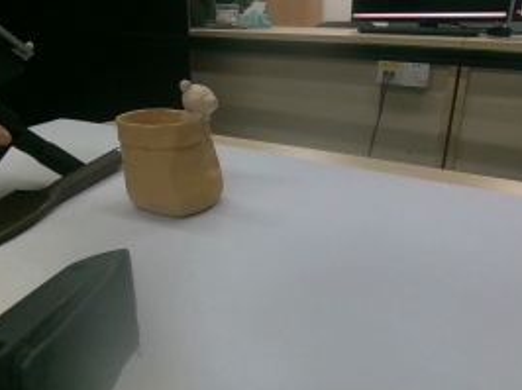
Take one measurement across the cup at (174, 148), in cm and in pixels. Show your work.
Actual span ≈ 7.3 cm
Edges: (122, 153), (212, 146)
Span in the image = √((212 − 122)² + (153 − 146)²) = 90 px
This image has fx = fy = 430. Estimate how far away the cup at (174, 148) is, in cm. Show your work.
Depth = focal length × actual span ÷ span in the image = 430 × 7.3 ÷ 90 = 34.9 cm
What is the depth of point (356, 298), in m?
0.265
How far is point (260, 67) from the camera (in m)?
1.605
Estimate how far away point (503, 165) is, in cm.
145.2
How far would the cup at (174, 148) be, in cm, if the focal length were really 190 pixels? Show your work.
Depth = focal length × actual span ÷ span in the image = 190 × 7.3 ÷ 90 = 15.4 cm
